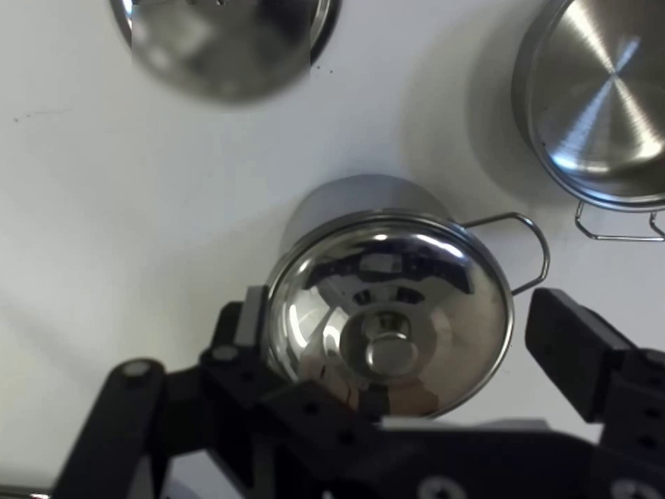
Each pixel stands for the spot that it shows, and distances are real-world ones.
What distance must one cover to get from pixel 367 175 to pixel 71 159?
0.145m

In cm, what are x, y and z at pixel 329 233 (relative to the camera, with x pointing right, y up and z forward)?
(-0.1, 0.6, 19.1)

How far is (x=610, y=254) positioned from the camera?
263mm

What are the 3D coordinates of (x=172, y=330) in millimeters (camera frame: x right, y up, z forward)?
(-89, -45, 277)

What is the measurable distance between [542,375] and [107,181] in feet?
0.832

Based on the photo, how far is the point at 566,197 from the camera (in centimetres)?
25.2

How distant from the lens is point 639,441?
8.9 centimetres

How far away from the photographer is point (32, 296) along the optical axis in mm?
269

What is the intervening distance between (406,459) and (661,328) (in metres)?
0.256

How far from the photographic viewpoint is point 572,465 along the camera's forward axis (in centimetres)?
9.0

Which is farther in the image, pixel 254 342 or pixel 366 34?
pixel 366 34

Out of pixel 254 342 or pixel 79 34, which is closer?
pixel 254 342

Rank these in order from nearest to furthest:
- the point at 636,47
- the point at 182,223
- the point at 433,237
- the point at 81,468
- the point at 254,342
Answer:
the point at 81,468 → the point at 254,342 → the point at 433,237 → the point at 636,47 → the point at 182,223

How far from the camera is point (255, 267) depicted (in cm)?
26.3

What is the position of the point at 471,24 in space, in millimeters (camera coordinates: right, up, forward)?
(60, 98, 226)

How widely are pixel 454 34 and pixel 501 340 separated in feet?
0.436

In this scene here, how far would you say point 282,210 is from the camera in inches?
9.96

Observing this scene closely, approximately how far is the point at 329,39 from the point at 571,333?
158 mm

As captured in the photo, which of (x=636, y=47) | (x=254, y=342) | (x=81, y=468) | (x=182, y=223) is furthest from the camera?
(x=182, y=223)

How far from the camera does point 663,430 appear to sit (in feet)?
0.301

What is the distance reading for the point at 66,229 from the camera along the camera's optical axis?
25.6cm

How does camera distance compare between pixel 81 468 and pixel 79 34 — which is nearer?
pixel 81 468
